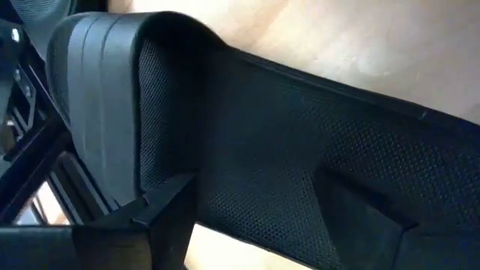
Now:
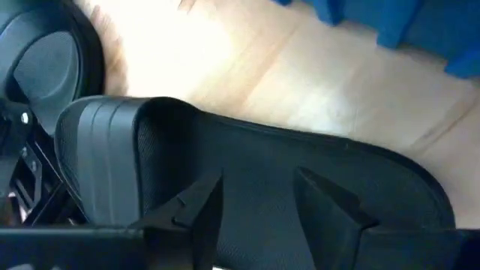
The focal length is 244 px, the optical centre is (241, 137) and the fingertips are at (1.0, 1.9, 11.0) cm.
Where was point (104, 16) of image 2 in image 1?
out of view
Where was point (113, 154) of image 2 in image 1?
[106, 83]
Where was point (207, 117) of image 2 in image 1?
[228, 51]
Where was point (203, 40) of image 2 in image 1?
out of view
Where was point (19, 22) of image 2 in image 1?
out of view
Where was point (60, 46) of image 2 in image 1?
out of view
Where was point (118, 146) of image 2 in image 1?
[112, 74]
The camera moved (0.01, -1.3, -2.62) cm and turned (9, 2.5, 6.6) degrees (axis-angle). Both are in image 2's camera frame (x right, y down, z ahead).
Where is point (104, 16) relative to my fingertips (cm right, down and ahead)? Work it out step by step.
Match in image 1: out of view, so can't triangulate
Depth by eye ≈ 21.3 cm
Right of the camera = (x - centre x) × depth / focal length = (104 - 241) × 21.3 / 244 = -12.0 cm
Down from the camera = (y - centre y) × depth / focal length = (16 - 137) × 21.3 / 244 = -10.6 cm
Offset = (right, down, depth) - fingertips = (-12.0, -10.6, 21.3) - (1.0, 1.9, 11.0) = (-13.0, -12.5, 10.3) cm
Is that point where the fingertips would close? no
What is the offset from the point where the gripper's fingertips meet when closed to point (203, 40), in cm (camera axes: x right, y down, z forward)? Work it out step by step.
Match in image 1: out of view, so can't triangulate
Depth by eye ≈ 17.2 cm
Right of the camera = (x - centre x) × depth / focal length = (203 - 241) × 17.2 / 244 = -2.7 cm
Down from the camera = (y - centre y) × depth / focal length = (40 - 137) × 17.2 / 244 = -6.8 cm
Offset = (right, down, depth) - fingertips = (-2.7, -6.8, 17.2) - (1.0, 1.9, 11.0) = (-3.7, -8.7, 6.2) cm
Is that point where the fingertips would close? no
